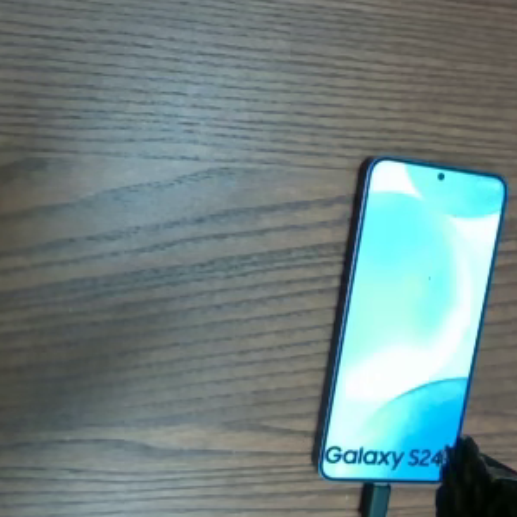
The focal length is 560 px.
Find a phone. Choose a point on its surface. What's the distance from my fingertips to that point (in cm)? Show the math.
Where the fingertips would meet: pixel (176, 476), depth ≈ 9.5 cm
Phone: pixel (427, 218), depth ≈ 26.5 cm
Ahead = object depth - fingertip depth = 26.5 - 9.5 = 17.0 cm
Right of the fingertips ≈ 11.7 cm
Down from the fingertips ≈ -6.2 cm
Total distance = √(ahead² + right² + down²) = √(17.0² + 11.7² + (-6.2)²) = 21.5 cm
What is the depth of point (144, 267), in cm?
25.0
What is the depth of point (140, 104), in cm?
24.0
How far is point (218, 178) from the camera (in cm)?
25.1
